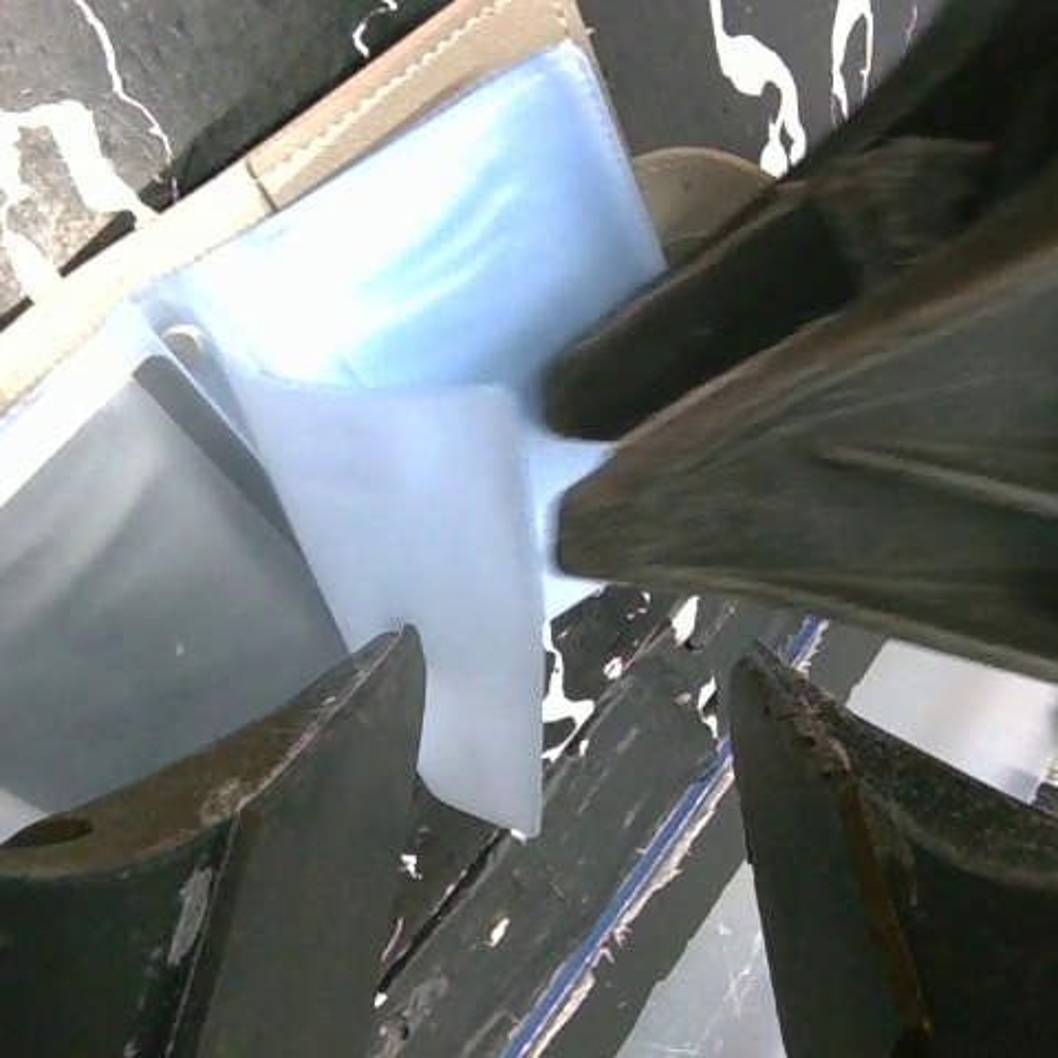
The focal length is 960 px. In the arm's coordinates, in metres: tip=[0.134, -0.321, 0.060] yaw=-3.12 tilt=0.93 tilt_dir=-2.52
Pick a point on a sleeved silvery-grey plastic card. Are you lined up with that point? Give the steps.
Sleeved silvery-grey plastic card: pixel (84, 596)
Going straight down, the gripper lands at: (389, 570)
Error right in the image ≈ -0.053 m
Error up in the image ≈ 0.014 m, ignoring height (the point only appears below the landing spot because of the viewpoint)
Image right, in the arm's axes = (cos(yaw), sin(yaw)) = (cos(-3.12), sin(-3.12)) = (-1.000, -0.022)
Image up, in the arm's axes = (-sin(yaw), cos(yaw)) = (0.022, -1.000)
Move = error right × image right + error up × image up = -0.053 × (-1.000, -0.022) + 0.014 × (0.022, -1.000) = (0.053, -0.013) m
New position = tip + move = (0.134, -0.321) + (0.053, -0.013) = (0.187, -0.334) m
Length of the move = √(0.053² + (-0.013)²) = 0.055 m
Lined up (within 0.02 m)? 0.055 ≥ 0.02, so no
